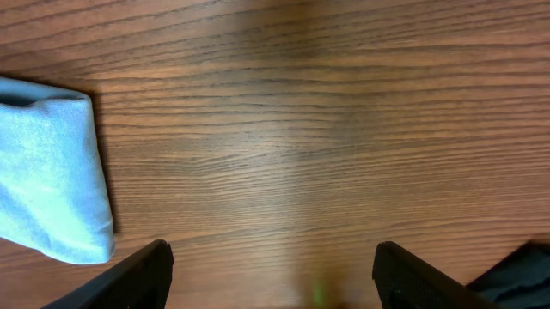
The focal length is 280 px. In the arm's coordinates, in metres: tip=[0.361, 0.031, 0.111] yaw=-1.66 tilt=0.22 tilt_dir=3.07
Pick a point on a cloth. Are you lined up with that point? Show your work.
Cloth: pixel (56, 218)
Spot straight below the gripper: (273, 100)
Offset right in the image: about -0.168 m
Offset up in the image: about -0.086 m
Image right, in the arm's axes = (cos(yaw), sin(yaw)) = (cos(-1.66), sin(-1.66)) = (-0.089, -0.996)
Image up, in the arm's axes = (-sin(yaw), cos(yaw)) = (0.996, -0.089)
Move = offset right * image right + offset up * image up = -0.168 * (-0.089, -0.996) + (-0.086) * (0.996, -0.089) = (-0.071, 0.175) m
New position = tip + move = (0.361, 0.031) + (-0.071, 0.175) = (0.290, 0.206) m
Length of the move = sqrt((-0.071)^2 + 0.175^2) = 0.189 m
Lined up (within 0.02 m)? 0.189 >= 0.02, so no
